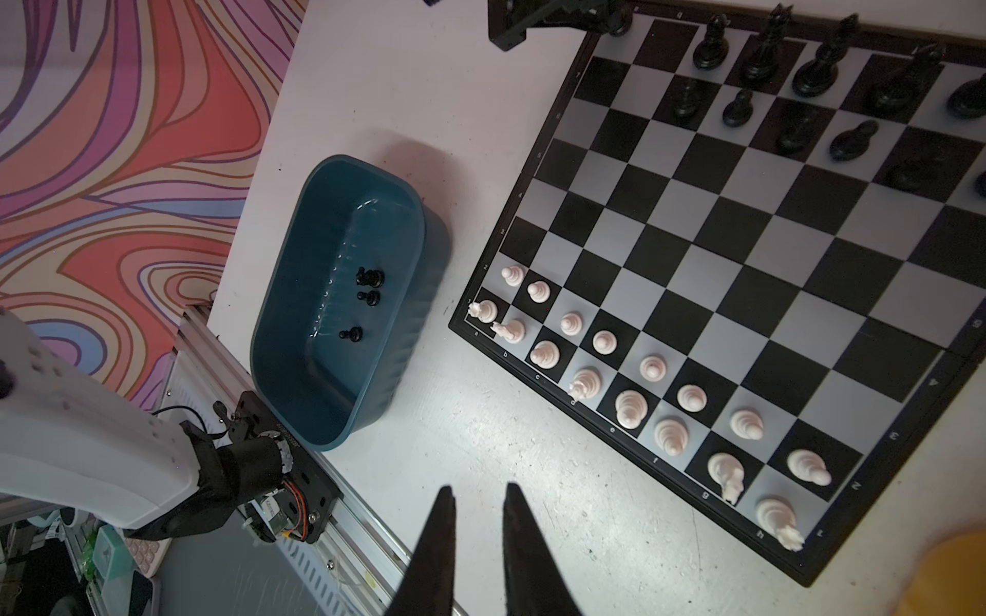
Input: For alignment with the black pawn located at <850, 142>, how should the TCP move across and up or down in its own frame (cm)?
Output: It's 21.2 centimetres right and 7.8 centimetres up in the gripper's frame.
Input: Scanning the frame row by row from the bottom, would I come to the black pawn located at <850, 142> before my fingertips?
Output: No.
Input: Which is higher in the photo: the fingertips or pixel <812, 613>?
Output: In the photo, the fingertips appear higher than pixel <812, 613>.
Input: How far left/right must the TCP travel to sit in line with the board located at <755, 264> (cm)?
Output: Estimate: 17.9 centimetres right.
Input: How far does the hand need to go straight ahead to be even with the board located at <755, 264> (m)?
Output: The board located at <755, 264>: 0.142 metres.
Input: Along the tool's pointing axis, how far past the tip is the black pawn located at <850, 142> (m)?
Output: 0.146 metres along the approach axis.
